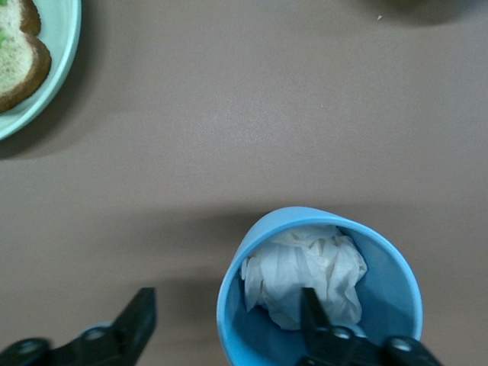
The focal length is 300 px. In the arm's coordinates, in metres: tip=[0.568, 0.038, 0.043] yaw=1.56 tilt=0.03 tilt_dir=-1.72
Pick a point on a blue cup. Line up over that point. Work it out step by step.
Blue cup: pixel (253, 341)
Where the gripper would land: (227, 298)
Gap right in the picture ≈ 0.014 m
Gap up in the picture ≈ -0.013 m
Picture right, in the arm's axes = (cos(yaw), sin(yaw)) = (cos(1.56), sin(1.56)) = (0.011, 1.000)
Picture up, in the arm's axes = (-sin(yaw), cos(yaw)) = (-1.000, 0.011)
Move = gap right × picture right + gap up × picture up = 0.014 × (0.011, 1.000) + (-0.013) × (-1.000, 0.011) = (0.013, 0.014) m
New position = tip + move = (0.568, 0.038) + (0.013, 0.014) = (0.581, 0.052) m
Distance to move = √(0.013² + 0.014²) = 0.019 m
Lined up already (within 0.02 m)? 0.019 < 0.02, so yes
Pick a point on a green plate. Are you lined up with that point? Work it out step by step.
Green plate: pixel (59, 14)
Where the gripper would land: (227, 298)
Gap right in the picture ≈ -0.114 m
Gap up in the picture ≈ 0.178 m
Picture right, in the arm's axes = (cos(yaw), sin(yaw)) = (cos(1.56), sin(1.56)) = (0.011, 1.000)
Picture up, in the arm's axes = (-sin(yaw), cos(yaw)) = (-1.000, 0.011)
Move = gap right × picture right + gap up × picture up = -0.114 × (0.011, 1.000) + 0.178 × (-1.000, 0.011) = (-0.179, -0.112) m
New position = tip + move = (0.568, 0.038) + (-0.179, -0.112) = (0.389, -0.074) m
Distance to move = √((-0.179)² + (-0.112)²) = 0.211 m
Lined up (within 0.02 m)? 0.211 ≥ 0.02, so no
